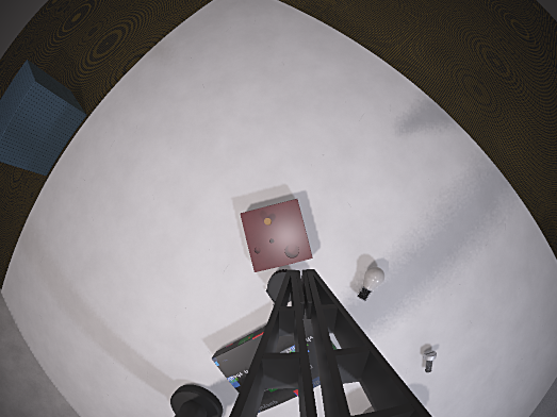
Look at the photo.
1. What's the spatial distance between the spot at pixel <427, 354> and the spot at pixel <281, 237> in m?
0.304 meters
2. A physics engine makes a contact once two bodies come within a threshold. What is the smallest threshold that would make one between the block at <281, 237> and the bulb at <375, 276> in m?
0.078 meters
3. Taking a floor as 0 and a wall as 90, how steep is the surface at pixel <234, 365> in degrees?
0 degrees
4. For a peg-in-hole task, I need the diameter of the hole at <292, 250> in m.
0.019 meters
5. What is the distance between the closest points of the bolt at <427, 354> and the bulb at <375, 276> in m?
0.152 meters
